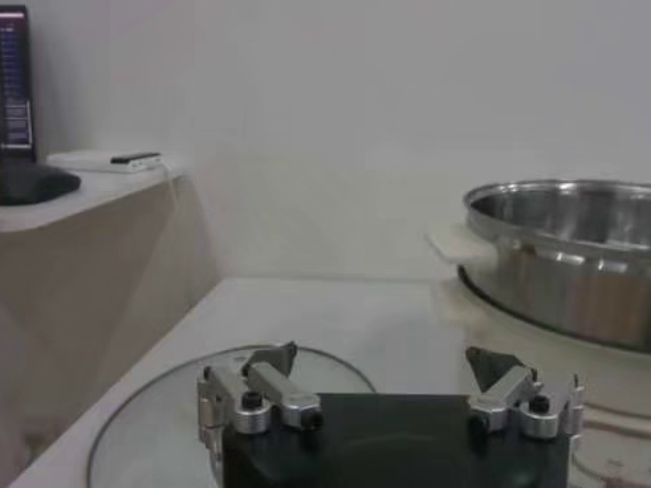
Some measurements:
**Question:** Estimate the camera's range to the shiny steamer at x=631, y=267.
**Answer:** 269 millimeters.

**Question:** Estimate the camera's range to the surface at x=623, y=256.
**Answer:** 270 millimeters.

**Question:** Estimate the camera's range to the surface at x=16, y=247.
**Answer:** 908 millimeters.

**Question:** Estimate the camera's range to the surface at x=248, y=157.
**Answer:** 769 millimeters.

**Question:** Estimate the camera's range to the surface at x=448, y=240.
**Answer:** 378 millimeters.

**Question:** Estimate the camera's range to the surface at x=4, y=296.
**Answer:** 954 millimeters.

